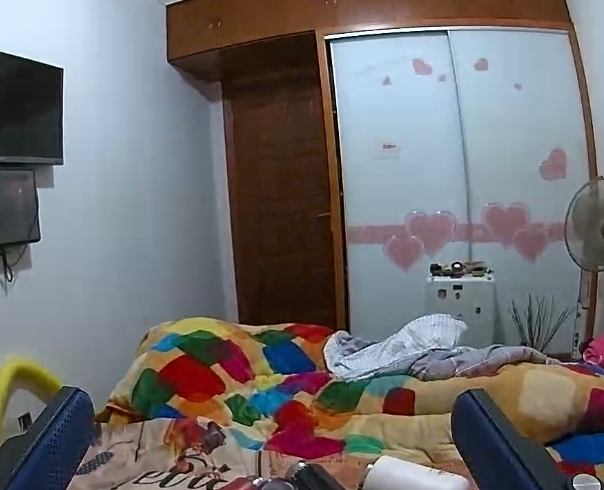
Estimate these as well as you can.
The surface at (30, 342) lies at roughly 1.43 m from the camera.
From where the picture was taken, the surface at (139, 187) is about 2.29 m away.
The surface at (255, 14) appears at a camera distance of 2.40 m.
From the lens, the surface at (509, 96) is about 2.10 m away.
The distance separating the surface at (139, 187) and the surface at (186, 58) is roughly 0.98 m.
The depth of the surface at (434, 76) is 2.22 m.
For the surface at (186, 58) versus the surface at (310, 371), closer to the camera is the surface at (310, 371).
